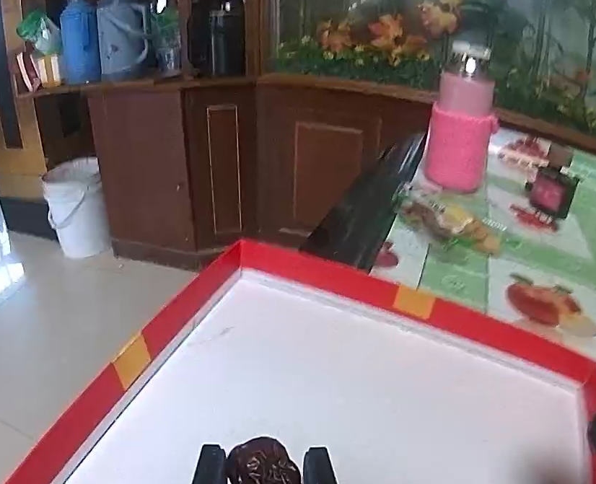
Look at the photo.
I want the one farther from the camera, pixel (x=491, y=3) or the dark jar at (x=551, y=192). Pixel (x=491, y=3) is the more distant one.
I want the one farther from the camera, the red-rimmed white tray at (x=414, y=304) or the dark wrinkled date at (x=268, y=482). The red-rimmed white tray is the more distant one.
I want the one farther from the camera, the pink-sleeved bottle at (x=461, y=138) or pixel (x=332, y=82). Pixel (x=332, y=82) is the more distant one.
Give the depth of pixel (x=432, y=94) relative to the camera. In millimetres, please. That's 1289 mm.
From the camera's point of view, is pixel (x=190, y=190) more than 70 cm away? Yes.
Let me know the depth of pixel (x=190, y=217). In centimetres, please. I'd say 158.1 cm.
